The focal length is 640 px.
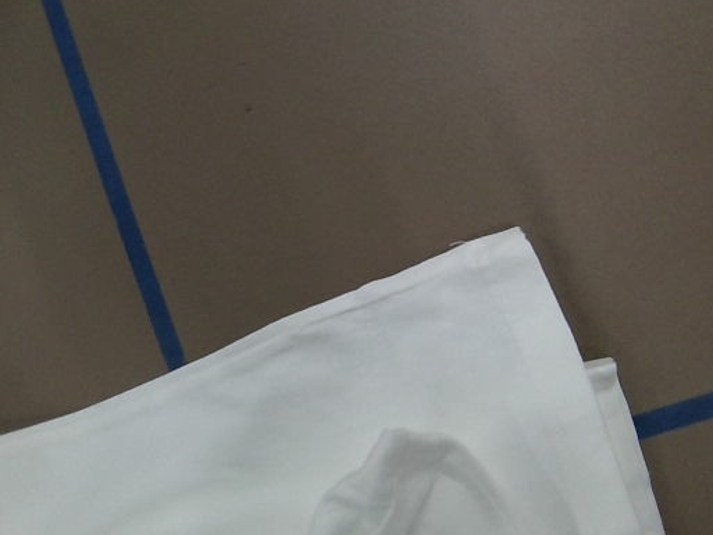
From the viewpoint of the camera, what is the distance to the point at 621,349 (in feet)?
0.838

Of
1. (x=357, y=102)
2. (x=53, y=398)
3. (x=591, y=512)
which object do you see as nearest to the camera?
(x=591, y=512)

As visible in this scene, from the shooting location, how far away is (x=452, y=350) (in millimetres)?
266

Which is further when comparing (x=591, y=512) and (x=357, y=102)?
(x=357, y=102)

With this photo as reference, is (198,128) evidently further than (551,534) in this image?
Yes

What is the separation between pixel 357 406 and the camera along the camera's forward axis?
27.2 cm

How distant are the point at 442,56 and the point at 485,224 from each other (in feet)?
0.243

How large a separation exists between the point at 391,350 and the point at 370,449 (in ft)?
0.139

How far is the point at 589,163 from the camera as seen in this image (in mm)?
262

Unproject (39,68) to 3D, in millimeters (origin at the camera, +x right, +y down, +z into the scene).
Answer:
(-153, -96, 313)

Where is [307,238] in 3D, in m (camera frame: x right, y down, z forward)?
(-0.021, -0.013, 0.283)

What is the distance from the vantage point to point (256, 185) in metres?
0.289

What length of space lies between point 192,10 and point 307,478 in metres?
0.218

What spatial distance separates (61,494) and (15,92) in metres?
0.194

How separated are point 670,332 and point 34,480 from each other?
0.950ft

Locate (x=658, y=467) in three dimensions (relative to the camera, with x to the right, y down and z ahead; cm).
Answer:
(11.9, 7.9, 25.1)

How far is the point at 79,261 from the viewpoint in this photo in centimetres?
30.4

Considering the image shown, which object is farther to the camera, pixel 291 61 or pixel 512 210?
pixel 291 61

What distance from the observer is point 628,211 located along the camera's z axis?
0.258 m

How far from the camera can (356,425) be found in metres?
0.271

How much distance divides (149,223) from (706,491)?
26.1 centimetres

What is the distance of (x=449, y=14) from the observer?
10.88 inches

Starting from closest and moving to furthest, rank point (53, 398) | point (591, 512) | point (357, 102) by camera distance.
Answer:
1. point (591, 512)
2. point (357, 102)
3. point (53, 398)
